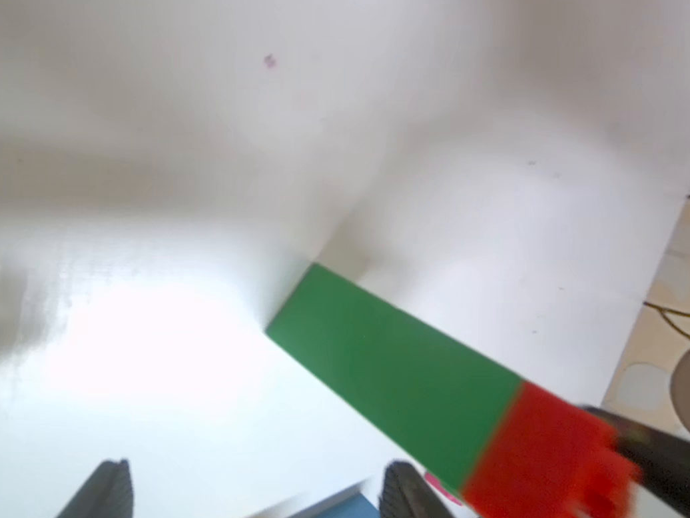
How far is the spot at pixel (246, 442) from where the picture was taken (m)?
0.173 meters
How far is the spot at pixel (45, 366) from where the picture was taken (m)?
0.104 meters
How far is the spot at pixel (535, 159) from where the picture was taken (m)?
0.268 meters
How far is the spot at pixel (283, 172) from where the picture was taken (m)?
0.138 meters
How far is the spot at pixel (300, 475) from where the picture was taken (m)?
0.209 meters
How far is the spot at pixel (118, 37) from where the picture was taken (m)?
0.090 meters
